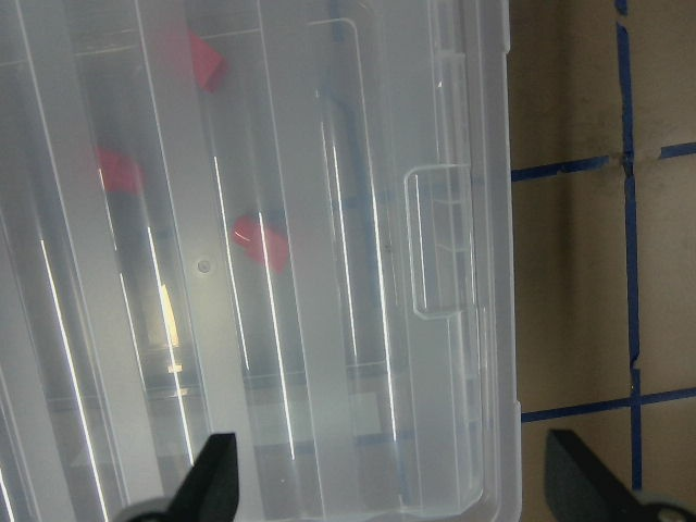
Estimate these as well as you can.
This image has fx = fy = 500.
- the point at <670, 42> camera distance: 429mm.
- depth reading for the point at <543, 301>: 478mm.
- the point at <597, 20> depth: 425mm.
- closer to viewer the point at <534, 210> vs the point at <232, 58>: The point at <232, 58>.
- larger camera distance the point at <581, 381> or the point at <251, 89>: The point at <581, 381>.
